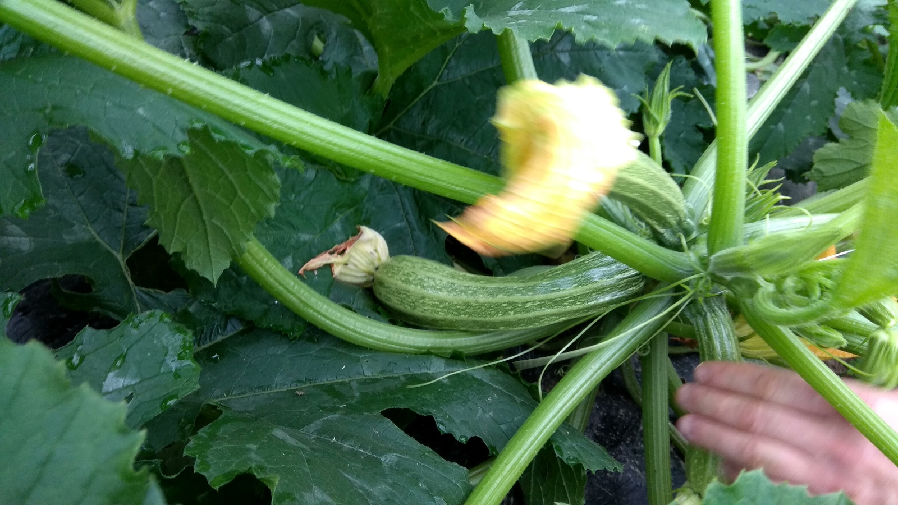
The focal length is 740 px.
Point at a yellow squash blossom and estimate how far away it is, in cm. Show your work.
Location: (547, 165)
Opposite edges: (489, 255), (601, 85)
Apparent size = √((601 − 489)² + (255 − 85)²) = 204 px
True size ≈ 8.7 cm
Distance from the camera = focal length × true size ÷ apparent size = 740 × 8.7 ÷ 204 = 31.6 cm
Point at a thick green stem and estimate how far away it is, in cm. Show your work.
Location: (366, 325)
Opposite edges: (236, 261), (559, 331)
Apparent size = √((559 − 236)² + (331 − 261)²) = 330 px
True size ≈ 21.0 cm
Distance from the camera = focal length × true size ÷ apparent size = 740 × 21.0 ÷ 330 = 47.1 cm
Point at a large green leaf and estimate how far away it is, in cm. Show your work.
Location: (344, 423)
Opposite edges: (200, 391), (617, 463)
Apparent size = √((617 − 200)² + (463 − 391)²) = 423 px
True size ≈ 24.1 cm
Distance from the camera = focal length × true size ÷ apparent size = 740 × 24.1 ÷ 423 = 42.2 cm
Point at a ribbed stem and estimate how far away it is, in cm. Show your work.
Location: (566, 401)
Opposite edges: (471, 503), (664, 297)
Apparent size = √((664 − 471)² + (503 − 297)²) = 282 px
True size ≈ 16.4 cm
Distance from the camera = focal length × true size ÷ apparent size = 740 × 16.4 ÷ 282 = 43.0 cm
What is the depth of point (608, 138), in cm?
31.8
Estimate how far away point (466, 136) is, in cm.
57.3
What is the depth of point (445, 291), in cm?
50.5
